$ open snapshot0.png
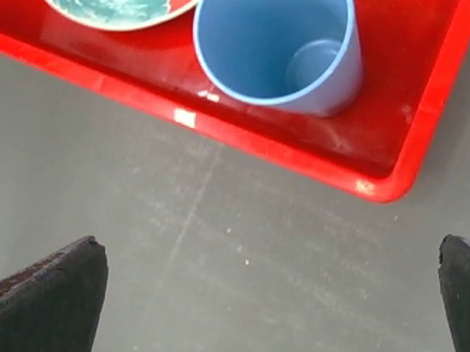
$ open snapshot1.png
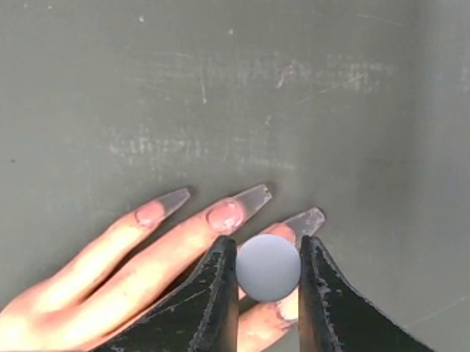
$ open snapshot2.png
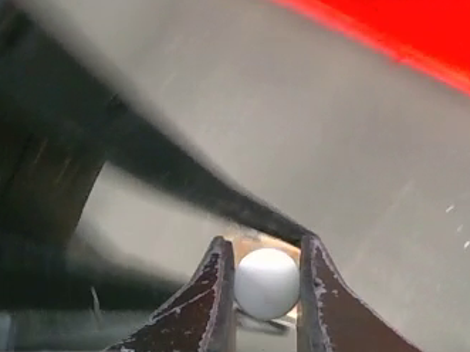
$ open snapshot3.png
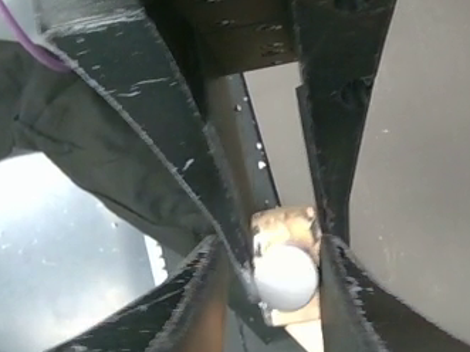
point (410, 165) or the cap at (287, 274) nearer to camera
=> cap at (287, 274)
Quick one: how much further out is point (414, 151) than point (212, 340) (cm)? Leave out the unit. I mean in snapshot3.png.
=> 32.2
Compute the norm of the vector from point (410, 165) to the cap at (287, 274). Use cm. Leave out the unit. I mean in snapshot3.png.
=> 32.5
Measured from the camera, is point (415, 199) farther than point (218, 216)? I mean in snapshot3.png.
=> yes
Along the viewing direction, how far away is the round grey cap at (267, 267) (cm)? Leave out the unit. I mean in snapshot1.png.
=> 12.6
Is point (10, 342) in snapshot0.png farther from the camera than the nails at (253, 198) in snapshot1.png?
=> no
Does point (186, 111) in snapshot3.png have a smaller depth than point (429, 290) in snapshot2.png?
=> yes
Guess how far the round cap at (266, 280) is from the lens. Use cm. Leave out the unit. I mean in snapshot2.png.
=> 11.8
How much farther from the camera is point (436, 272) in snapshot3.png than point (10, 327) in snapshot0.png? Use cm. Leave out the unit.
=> 31.2
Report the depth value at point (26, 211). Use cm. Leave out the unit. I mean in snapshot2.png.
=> 16.1
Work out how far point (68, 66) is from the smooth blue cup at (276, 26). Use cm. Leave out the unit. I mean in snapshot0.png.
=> 14.9
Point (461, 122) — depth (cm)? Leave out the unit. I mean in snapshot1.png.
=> 16.0
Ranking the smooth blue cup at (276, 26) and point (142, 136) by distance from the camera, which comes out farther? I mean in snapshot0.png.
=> point (142, 136)
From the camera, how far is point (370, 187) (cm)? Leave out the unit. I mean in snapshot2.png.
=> 42.1
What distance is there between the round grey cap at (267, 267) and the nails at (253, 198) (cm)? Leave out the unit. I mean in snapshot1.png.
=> 6.5
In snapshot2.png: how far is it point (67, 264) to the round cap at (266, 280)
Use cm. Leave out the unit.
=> 4.8
